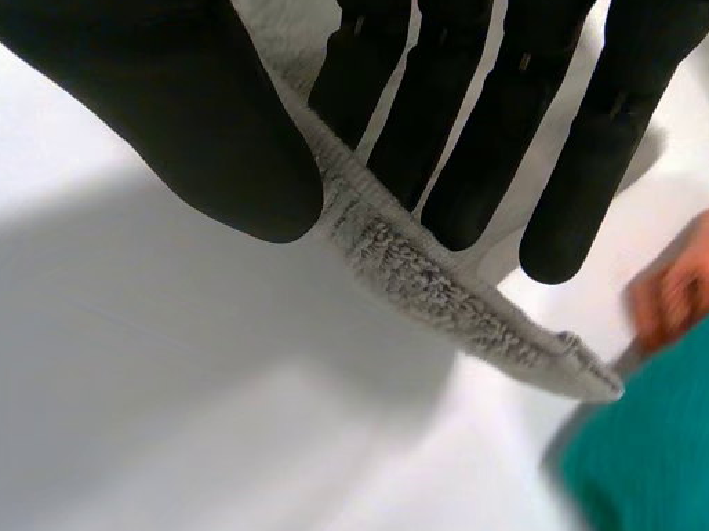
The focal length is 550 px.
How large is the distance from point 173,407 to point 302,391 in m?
0.044

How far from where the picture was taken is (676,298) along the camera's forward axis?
0.268 m

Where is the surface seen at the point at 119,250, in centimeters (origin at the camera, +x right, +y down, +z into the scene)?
(-7.9, -0.5, 18.7)

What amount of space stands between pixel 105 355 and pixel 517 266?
0.633 ft

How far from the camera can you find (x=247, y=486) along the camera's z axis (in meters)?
0.181

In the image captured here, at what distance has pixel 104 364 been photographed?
175mm

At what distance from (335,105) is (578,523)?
0.696 feet

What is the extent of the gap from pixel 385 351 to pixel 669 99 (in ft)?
1.494

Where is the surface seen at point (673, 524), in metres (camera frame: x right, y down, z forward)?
(0.127, 0.104, 0.209)

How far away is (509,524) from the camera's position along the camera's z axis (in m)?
0.217

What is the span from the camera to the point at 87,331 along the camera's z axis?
6.95 inches

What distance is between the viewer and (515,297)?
26.9cm

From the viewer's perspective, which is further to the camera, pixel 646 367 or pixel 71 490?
pixel 646 367

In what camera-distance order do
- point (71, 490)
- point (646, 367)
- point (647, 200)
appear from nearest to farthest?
point (71, 490), point (646, 367), point (647, 200)

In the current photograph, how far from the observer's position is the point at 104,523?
6.44 inches

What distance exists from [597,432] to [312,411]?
0.400ft

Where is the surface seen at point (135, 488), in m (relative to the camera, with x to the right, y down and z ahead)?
(-0.067, 0.068, 0.169)

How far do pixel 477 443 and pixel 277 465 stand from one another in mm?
86

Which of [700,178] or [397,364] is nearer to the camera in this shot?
[397,364]

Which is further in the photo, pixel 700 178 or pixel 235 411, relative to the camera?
pixel 700 178

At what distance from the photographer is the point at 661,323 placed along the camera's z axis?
280 mm

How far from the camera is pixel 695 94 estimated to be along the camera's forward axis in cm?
56.5

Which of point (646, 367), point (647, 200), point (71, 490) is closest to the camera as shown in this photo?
point (71, 490)
